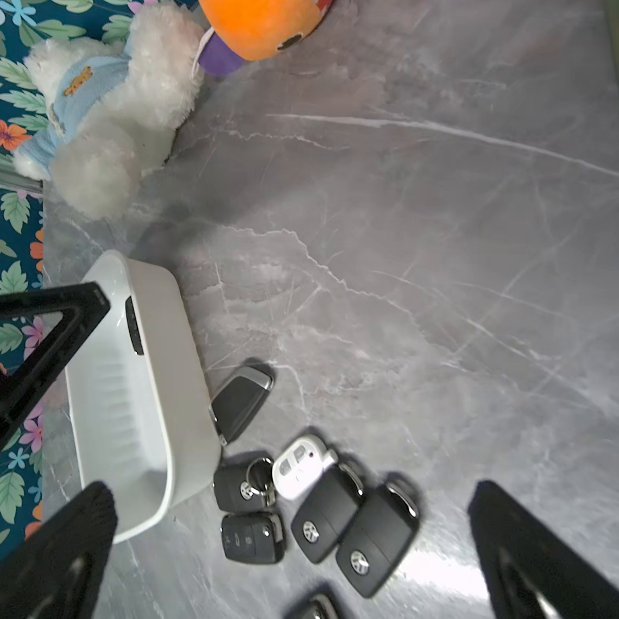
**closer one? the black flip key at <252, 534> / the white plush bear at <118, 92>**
the black flip key

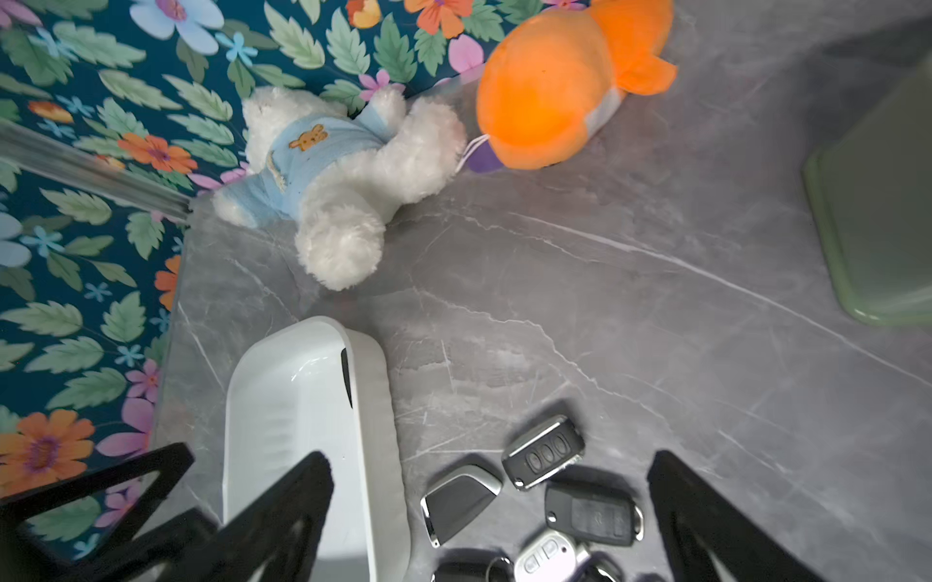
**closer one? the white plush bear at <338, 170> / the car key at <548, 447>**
the car key

